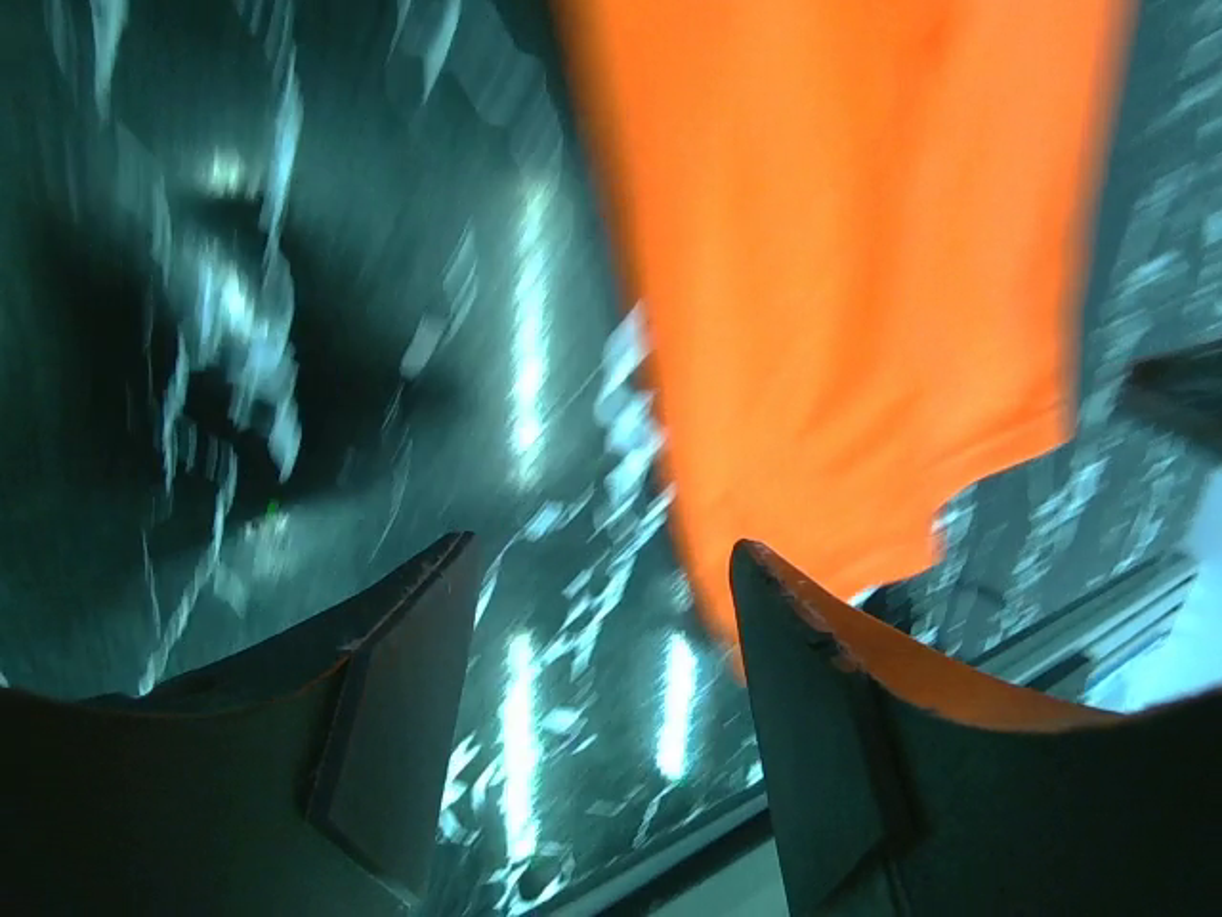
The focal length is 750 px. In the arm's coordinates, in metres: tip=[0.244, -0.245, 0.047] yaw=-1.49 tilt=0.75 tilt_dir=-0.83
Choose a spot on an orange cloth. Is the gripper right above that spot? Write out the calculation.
Orange cloth: at (850, 186)
Spot straight below the gripper: (503, 486)
Error right in the picture: about 0.110 m
Error up in the picture: about 0.065 m
Picture right, in the arm's axes = (cos(yaw), sin(yaw)) = (cos(-1.49), sin(-1.49)) = (0.081, -0.997)
Picture up, in the arm's axes = (-sin(yaw), cos(yaw)) = (0.997, 0.081)
Move = error right * picture right + error up * picture up = 0.110 * (0.081, -0.997) + 0.065 * (0.997, 0.081) = (0.074, -0.104) m
Target = tip + move = (0.244, -0.245) + (0.074, -0.104) = (0.318, -0.349) m
Distance to move = sqrt(0.074^2 + (-0.104)^2) = 0.128 m
Lined up (within 0.02 m)? 0.128 >= 0.02, so no
